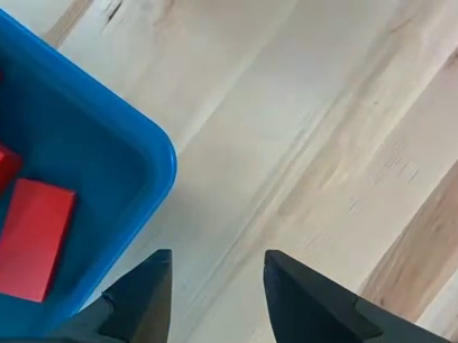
1. How far do the fingertips need to slide left or right to match up with the blue bin located at 110,157? No need to be exact. Don't use digits.
left by fifty-five millimetres
2. camera view, up or down, to get the fingers pointed at the blue bin located at 110,157
up
3. If the end effector travels 150 millimetres straight along where it's pointed, does it stop short of the blue bin located at 110,157? True or false?
false
